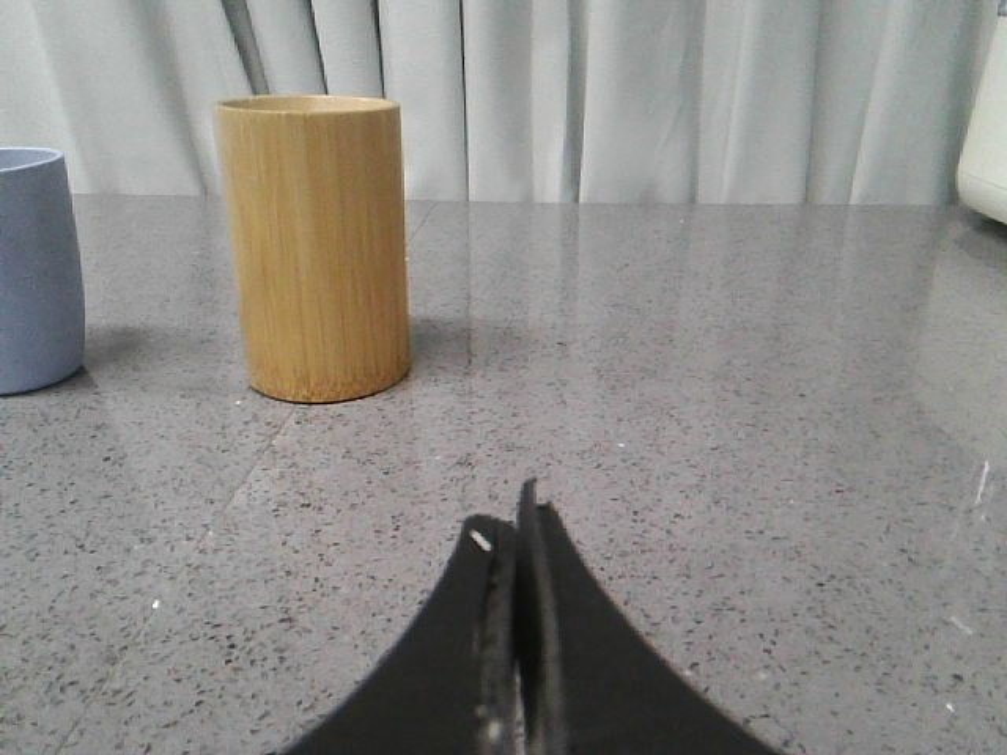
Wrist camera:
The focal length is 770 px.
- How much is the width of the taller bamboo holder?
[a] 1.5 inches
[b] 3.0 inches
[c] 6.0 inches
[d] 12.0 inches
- b
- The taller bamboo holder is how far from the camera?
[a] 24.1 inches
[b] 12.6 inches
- b
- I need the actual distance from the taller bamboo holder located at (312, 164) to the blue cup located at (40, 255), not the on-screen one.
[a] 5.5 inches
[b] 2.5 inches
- a
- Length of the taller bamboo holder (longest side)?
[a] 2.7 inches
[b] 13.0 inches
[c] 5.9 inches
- c
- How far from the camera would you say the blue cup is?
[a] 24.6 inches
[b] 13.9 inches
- b
